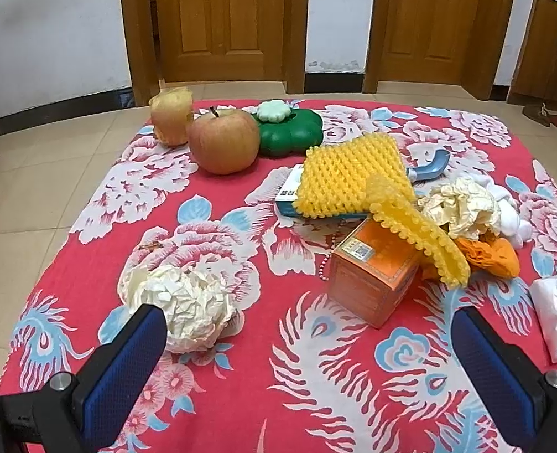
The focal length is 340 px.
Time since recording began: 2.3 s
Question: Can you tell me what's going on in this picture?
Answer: A two-fingered gripper is held over a table with a bright floral cloth, where fruit, crumpled paper, yellow foam netting, an orange box and other odds and ends are scattered.

Question: Is the orange box at [374, 281] more than 40 cm from where the picture was taken? Write 1 for yes and 0 for no.
Answer: 0

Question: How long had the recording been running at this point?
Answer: 2.3 seconds

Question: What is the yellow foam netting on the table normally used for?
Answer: Cushioning fruit against bruises

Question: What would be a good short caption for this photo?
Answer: A gripper reaches over a cluttered table with a bold floral cloth.

